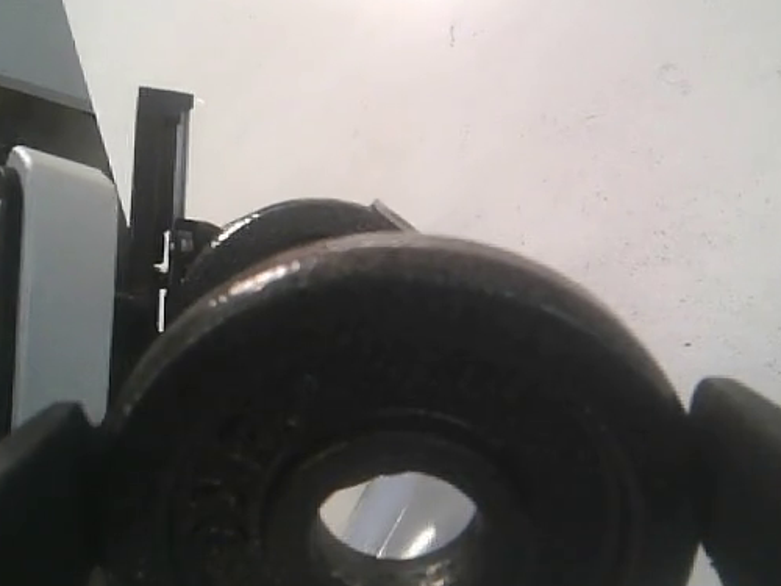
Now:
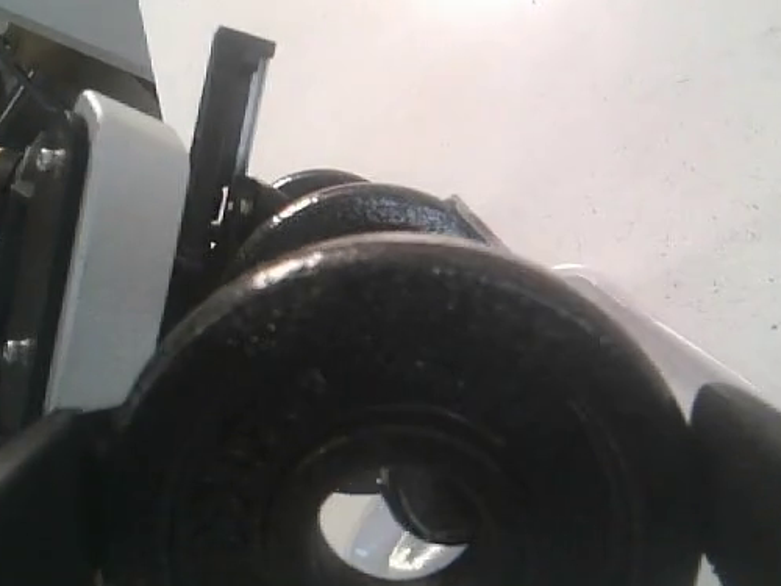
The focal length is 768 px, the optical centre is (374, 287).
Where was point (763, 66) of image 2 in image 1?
[660, 100]
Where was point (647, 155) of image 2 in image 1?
[565, 187]
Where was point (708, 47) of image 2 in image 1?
[611, 83]
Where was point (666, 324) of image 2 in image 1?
hidden
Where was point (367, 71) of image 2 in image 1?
[303, 113]
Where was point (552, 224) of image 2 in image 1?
hidden
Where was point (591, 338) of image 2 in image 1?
on the gripper
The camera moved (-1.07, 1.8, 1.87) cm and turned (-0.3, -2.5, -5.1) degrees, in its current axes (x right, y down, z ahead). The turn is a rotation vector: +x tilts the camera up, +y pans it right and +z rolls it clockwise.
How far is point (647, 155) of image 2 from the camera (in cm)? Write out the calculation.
Same point in image 1: (565, 187)
Lens distortion: small
Without the rotation = (565, 187) rotated by (0.3, 2.5, 5.1) degrees = (610, 201)
Parallax in y = 201 − 155 = 46 px
Pixels from centre = 201 − 287 = -86 px
Depth = (focal length × move down − pixels from centre × move ahead) ÷ parallax = (768 × 1.8 − (-86) × 1.87) ÷ 46 = (1382.4 − (-160.82)) ÷ 46 = 1543.22 ÷ 46 = 33.5 cm
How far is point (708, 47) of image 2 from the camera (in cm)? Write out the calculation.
Same point in image 1: (611, 83)
Lens distortion: small
Without the rotation = (611, 83) rotated by (0.3, 2.5, 5.1) degrees = (666, 99)
Parallax in y = 99 − 47 = 52 px
Pixels from centre = 99 − 287 = -188 px
Depth = (focal length × move down − pixels from centre × move ahead) ÷ parallax = (768 × 1.8 − (-188) × 1.87) ÷ 52 = (1382.4 − (-351.56)) ÷ 52 = 1733.96 ÷ 52 = 33.3 cm
